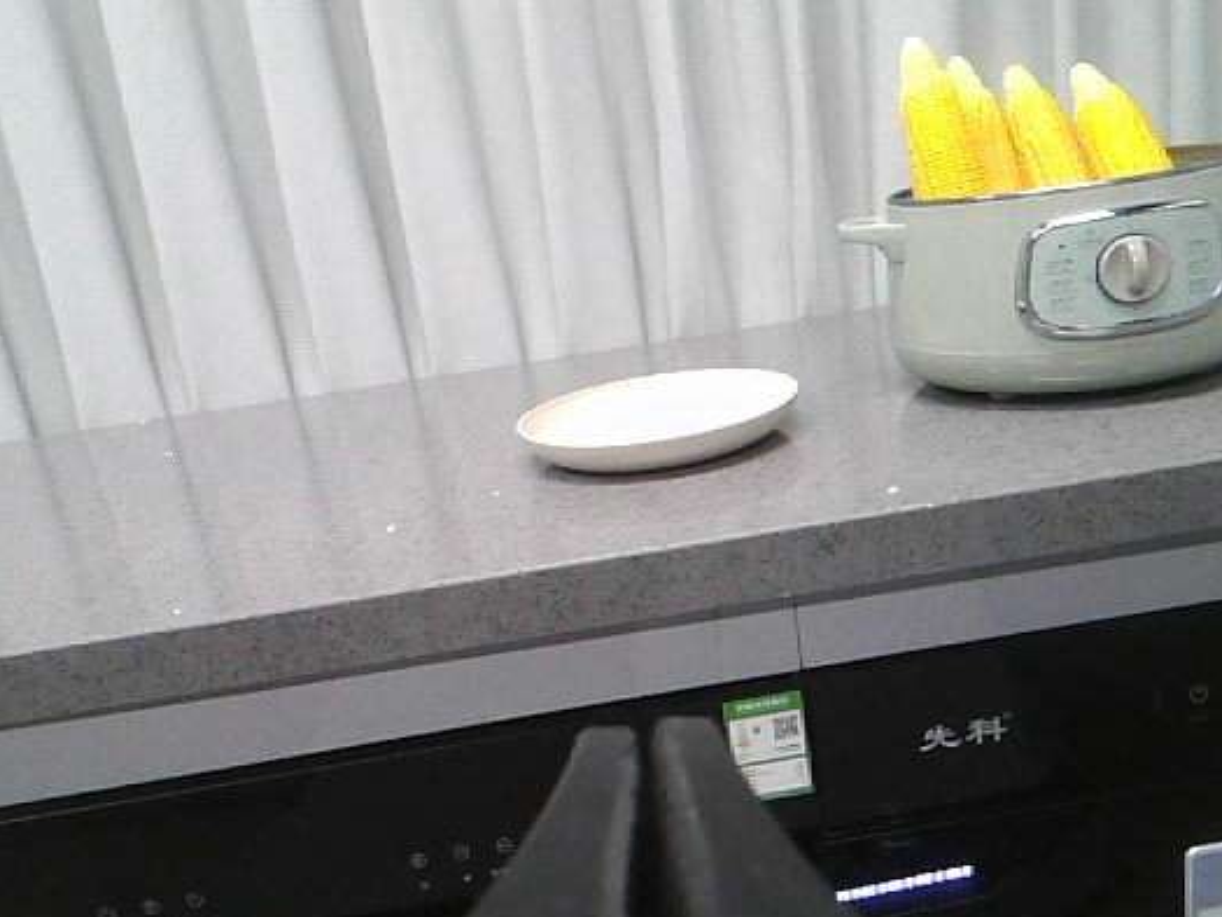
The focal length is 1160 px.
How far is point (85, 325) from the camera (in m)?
1.200
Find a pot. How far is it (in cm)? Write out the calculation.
Location: (1120, 281)
Edge pixels: (1071, 186), (1104, 388)
Span in the image = √((1104 - 1071)² + (388 - 186)²) = 205 px
Actual span ≈ 12.5 cm
Depth = focal length × actual span / span in the image = 1160 × 12.5 / 205 = 70.7 cm
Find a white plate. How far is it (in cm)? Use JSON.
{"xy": [654, 421], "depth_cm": 85.3}
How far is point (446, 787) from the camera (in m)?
0.657
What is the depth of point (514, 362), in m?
1.233
